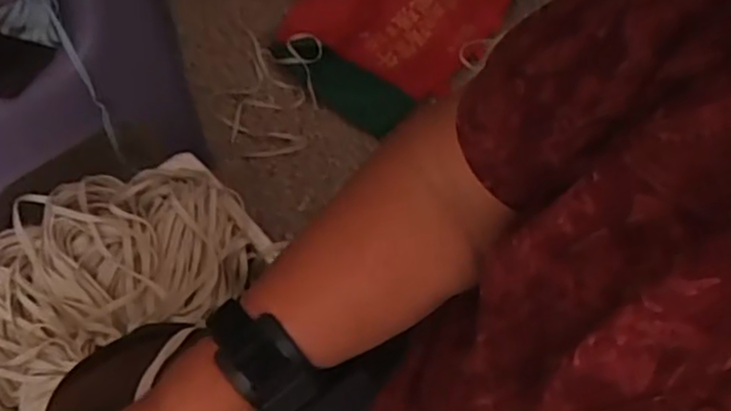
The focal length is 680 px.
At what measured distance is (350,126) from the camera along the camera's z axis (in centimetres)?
106.3

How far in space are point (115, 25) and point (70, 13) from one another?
0.192 ft

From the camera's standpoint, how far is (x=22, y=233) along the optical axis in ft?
2.427

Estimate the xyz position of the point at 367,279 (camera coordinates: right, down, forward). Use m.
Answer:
(0.001, 0.038, 0.346)

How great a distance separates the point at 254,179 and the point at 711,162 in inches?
33.90

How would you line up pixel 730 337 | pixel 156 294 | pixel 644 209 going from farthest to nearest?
pixel 156 294, pixel 644 209, pixel 730 337

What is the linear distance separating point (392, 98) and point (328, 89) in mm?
105

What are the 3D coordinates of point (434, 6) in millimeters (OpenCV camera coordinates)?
(117, -337, 1144)

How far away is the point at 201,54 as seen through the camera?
3.723 ft

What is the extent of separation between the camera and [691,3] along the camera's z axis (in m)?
0.218

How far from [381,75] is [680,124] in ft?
3.038

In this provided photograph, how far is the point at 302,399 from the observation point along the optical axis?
0.352m

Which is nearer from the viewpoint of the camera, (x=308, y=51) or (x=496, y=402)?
(x=496, y=402)

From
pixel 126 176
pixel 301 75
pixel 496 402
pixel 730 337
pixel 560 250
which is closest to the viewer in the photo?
pixel 730 337

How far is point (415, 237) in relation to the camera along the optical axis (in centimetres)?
34.3

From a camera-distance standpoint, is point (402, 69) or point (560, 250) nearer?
point (560, 250)

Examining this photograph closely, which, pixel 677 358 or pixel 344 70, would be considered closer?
pixel 677 358

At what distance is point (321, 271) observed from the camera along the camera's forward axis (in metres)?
0.345

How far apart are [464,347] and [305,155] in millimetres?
700

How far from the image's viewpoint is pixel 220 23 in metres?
1.180

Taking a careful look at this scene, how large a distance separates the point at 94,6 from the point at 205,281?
35.6 cm

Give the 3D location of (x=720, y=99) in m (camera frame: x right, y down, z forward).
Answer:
(0.103, -0.031, 0.195)

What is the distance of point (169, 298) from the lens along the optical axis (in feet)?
2.193
